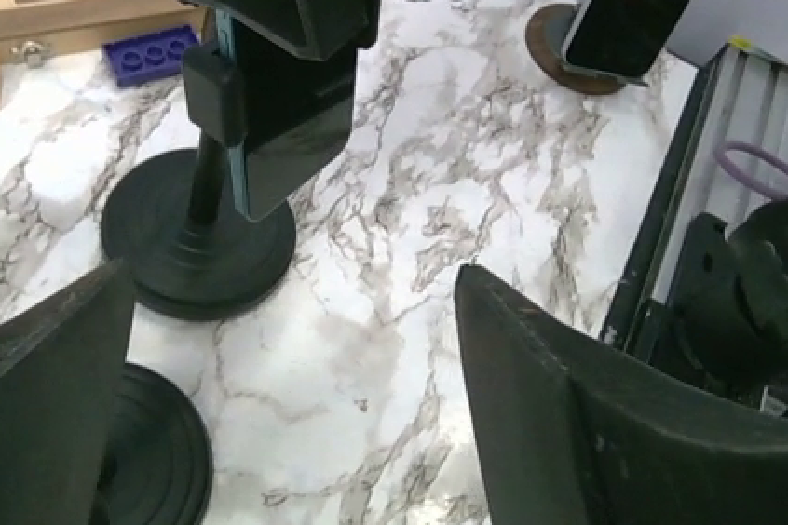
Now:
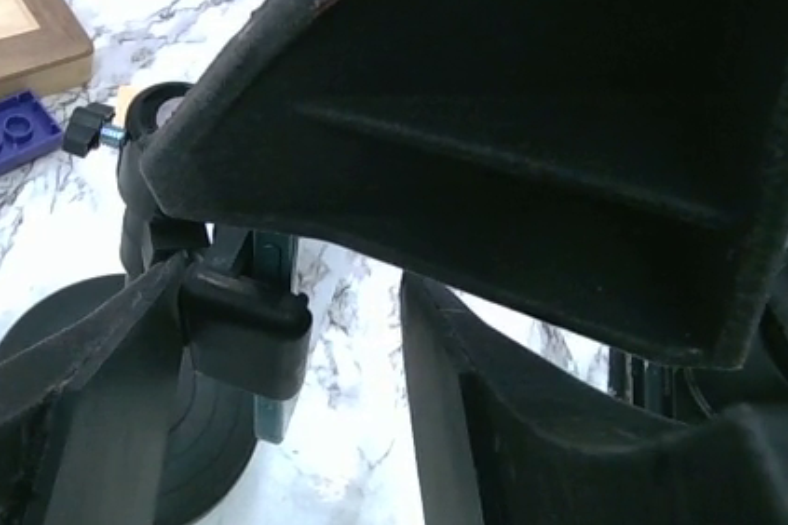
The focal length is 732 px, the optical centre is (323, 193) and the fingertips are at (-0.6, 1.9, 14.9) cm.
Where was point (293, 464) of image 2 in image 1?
[323, 307]
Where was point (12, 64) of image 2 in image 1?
[179, 4]
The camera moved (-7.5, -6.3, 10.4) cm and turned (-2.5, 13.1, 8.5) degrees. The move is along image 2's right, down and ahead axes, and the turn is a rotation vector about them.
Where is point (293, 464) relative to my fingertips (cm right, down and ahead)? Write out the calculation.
Match in image 1: (323, 307)
Lens distortion: small
With the camera's turn undone = (323, 307) rotated by (2.5, -13.1, -8.5) degrees = (169, 288)
Shift in y = 288 − 464 = -176 px
Pixels from centre = 288 − 193 = 95 px
Depth = (focal length × move down − pixels from centre × move ahead) ÷ shift = (732 × (-6.3) − 95 × 10.4) ÷ (-176) = (-4611.6 − 988) ÷ (-176) = -5599.6 ÷ (-176) = 31.8 cm
Right of the camera = (x − centre x) × depth ÷ focal length = (293 − 323) × 31.8 ÷ 732 = -1.3 cm
Down from the camera = (y − centre y) × depth ÷ focal length = (464 − 193) × 31.8 ÷ 732 = 11.8 cm
From the fingertips = (right, down, depth) − fingertips = (-1.3, 11.8, 31.8) − (-0.6, 1.9, 14.9) = (-0.7, 9.9, 16.9) cm
Is that point where the fingertips would close? no
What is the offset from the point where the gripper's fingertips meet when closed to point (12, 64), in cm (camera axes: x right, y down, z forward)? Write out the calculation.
Match in image 1: (179, 4)
Lens distortion: small
With the camera's turn undone = (179, 4) rotated by (2.5, -13.1, -8.5) degrees = (-41, -9)
Shift in y = -9 − 64 = -73 px
Pixels from centre = -9 − 193 = -202 px
Depth = (focal length × move down − pixels from centre × move ahead) ÷ shift = (732 × (-6.3) − (-202) × 10.4) ÷ (-73) = (-4611.6 − (-2100.8)) ÷ (-73) = -2510.8 ÷ (-73) = 34.4 cm
Right of the camera ≈ -14.8 cm
Down from the camera ≈ -6.1 cm
From the fingertips = (right, down, depth) − fingertips = (-14.8, -6.1, 34.4) − (-0.6, 1.9, 14.9) = (-14.2, -8.0, 19.5) cm
Is that point where the fingertips would close? no
